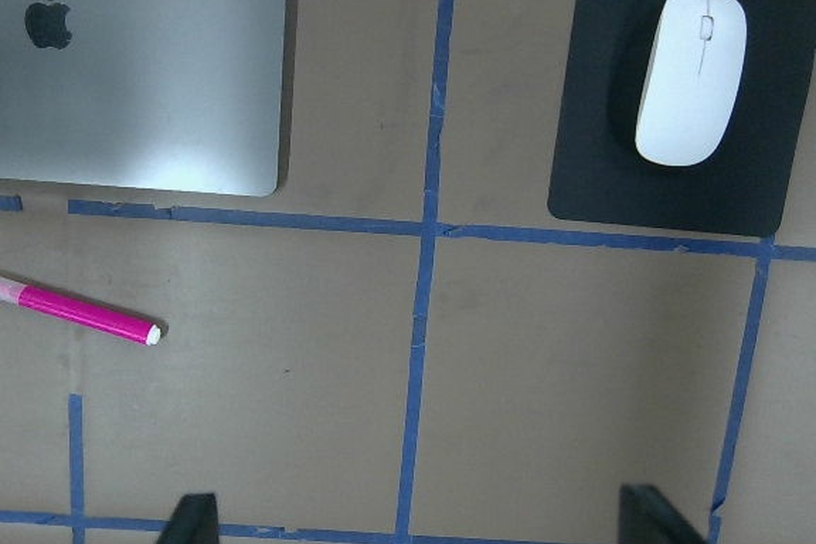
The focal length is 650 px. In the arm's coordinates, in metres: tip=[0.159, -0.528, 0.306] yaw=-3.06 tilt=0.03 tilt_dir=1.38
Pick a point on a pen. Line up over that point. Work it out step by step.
Pen: pixel (67, 306)
Going straight down, the gripper lands at: (387, 295)
Error right in the picture ≈ -0.223 m
Error up in the picture ≈ -0.003 m
Picture right, in the arm's axes = (cos(yaw), sin(yaw)) = (cos(-3.06), sin(-3.06)) = (-0.997, -0.082)
Picture up, in the arm's axes = (-sin(yaw), cos(yaw)) = (0.082, -0.997)
Move = error right · picture right + error up · picture up = -0.223 · (-0.997, -0.082) + (-0.003) · (0.082, -0.997) = (0.222, 0.021) m
Target = tip + move = (0.159, -0.528) + (0.222, 0.021) = (0.381, -0.507) m
Length of the move = √(0.222² + 0.021²) = 0.223 m
Lined up to begin with (within 0.02 m)? 0.223 ≥ 0.02, so no
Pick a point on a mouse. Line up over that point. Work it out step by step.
Mouse: pixel (692, 75)
Going straight down, the gripper lands at: (387, 295)
Error right in the picture ≈ 0.195 m
Error up in the picture ≈ 0.145 m
Picture right, in the arm's axes = (cos(yaw), sin(yaw)) = (cos(-3.06), sin(-3.06)) = (-0.997, -0.082)
Picture up, in the arm's axes = (-sin(yaw), cos(yaw)) = (0.082, -0.997)
Move = error right · picture right + error up · picture up = 0.195 · (-0.997, -0.082) + 0.145 · (0.082, -0.997) = (-0.183, -0.161) m
Target = tip + move = (0.159, -0.528) + (-0.183, -0.161) = (-0.024, -0.689) m
Length of the move = √((-0.183)² + (-0.161)²) = 0.244 m
Lined up to begin with (within 0.02 m)? 0.244 ≥ 0.02, so no
